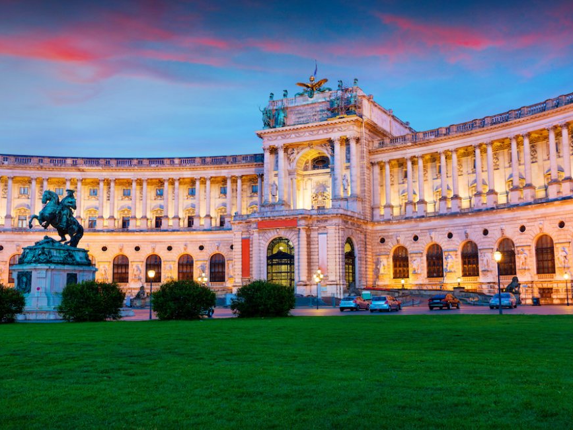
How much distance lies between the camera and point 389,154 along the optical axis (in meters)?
79.5

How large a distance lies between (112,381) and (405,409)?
6.13 m

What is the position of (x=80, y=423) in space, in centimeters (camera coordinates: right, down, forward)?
(-302, 307, 916)

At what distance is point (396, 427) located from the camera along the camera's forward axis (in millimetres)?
8691

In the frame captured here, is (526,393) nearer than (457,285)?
Yes

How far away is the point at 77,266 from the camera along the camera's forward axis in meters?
39.6

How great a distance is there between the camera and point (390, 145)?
7940 cm

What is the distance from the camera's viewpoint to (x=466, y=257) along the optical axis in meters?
70.9

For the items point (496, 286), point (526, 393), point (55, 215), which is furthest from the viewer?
point (496, 286)

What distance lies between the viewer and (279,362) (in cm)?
1518

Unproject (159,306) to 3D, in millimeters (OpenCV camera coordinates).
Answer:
(-7199, 5195, 35301)

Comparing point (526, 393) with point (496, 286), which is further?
point (496, 286)

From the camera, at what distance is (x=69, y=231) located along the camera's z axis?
41.0 m

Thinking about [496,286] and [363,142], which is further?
[363,142]

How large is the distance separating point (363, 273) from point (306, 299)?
1255cm

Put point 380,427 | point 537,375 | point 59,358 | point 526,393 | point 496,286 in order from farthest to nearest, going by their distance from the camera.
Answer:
point 496,286 → point 59,358 → point 537,375 → point 526,393 → point 380,427

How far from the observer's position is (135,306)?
233 feet

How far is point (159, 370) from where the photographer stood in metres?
13.9

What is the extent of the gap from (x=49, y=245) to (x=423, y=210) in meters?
48.8

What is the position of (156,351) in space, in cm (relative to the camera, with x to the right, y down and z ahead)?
(-370, 388, 1768)

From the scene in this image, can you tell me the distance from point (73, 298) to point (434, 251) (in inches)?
1969

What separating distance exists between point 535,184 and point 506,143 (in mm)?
5881

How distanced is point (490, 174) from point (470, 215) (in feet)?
17.2
